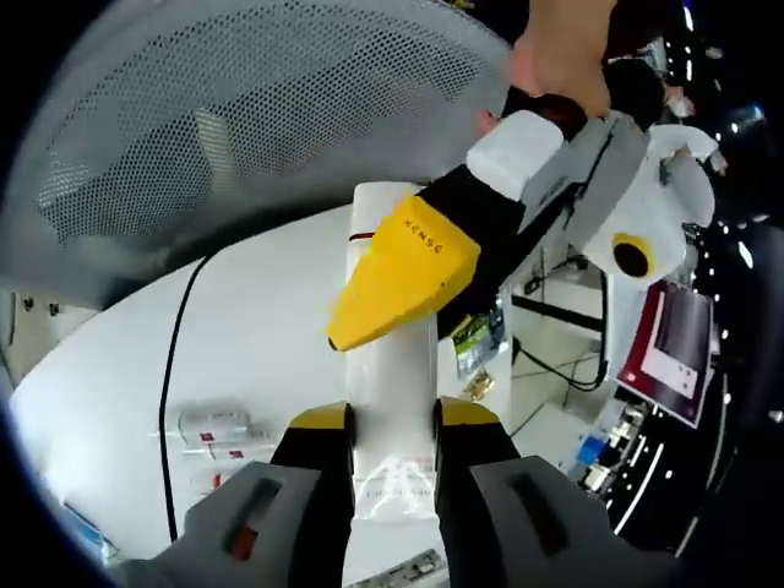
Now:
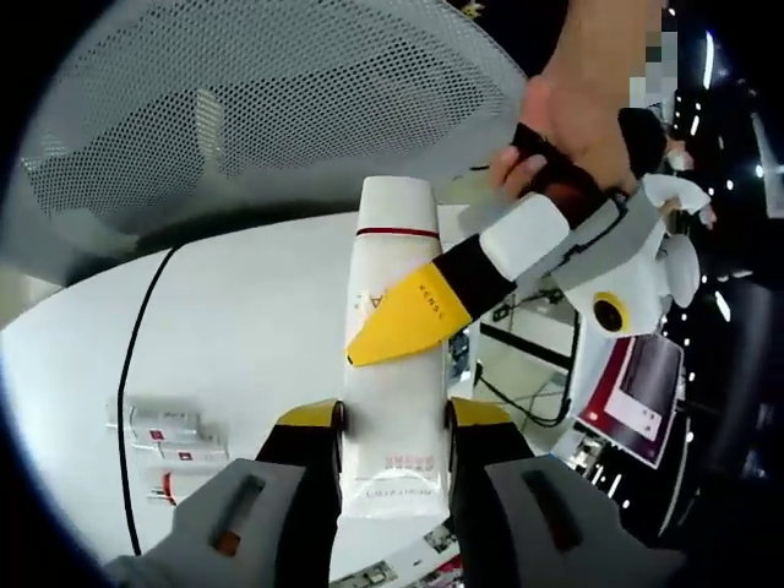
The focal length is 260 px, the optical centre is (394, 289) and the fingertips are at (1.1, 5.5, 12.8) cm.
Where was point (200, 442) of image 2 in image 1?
[250, 439]
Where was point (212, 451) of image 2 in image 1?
[263, 446]
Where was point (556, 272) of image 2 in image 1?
[571, 227]
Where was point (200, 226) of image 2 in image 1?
[221, 234]
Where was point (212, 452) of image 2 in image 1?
[263, 447]
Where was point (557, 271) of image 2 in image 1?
[572, 224]
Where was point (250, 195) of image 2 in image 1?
[263, 198]
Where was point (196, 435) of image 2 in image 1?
[247, 432]
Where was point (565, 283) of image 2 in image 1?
[583, 235]
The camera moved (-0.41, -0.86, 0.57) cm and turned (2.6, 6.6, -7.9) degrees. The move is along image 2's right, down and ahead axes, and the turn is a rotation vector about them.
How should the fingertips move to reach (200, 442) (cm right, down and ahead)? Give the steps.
Same point in image 1: (250, 439)
Lens distortion: too large to triangulate
Depth ≈ 17.1 cm
Right of the camera ≈ -19.5 cm
Down from the camera ≈ 15.5 cm
Offset = (right, down, depth) - fingertips = (-19.5, 15.5, 17.1) - (1.1, 5.5, 12.8) = (-20.6, 10.0, 4.3) cm
Between the fingers? no
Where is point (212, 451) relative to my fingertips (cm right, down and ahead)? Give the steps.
Same point in image 1: (263, 446)
Lens distortion: too large to triangulate
Depth ≈ 17.8 cm
Right of the camera ≈ -18.7 cm
Down from the camera ≈ 16.7 cm
Offset = (right, down, depth) - fingertips = (-18.7, 16.7, 17.8) - (1.1, 5.5, 12.8) = (-19.8, 11.2, 5.0) cm
Between the fingers? no
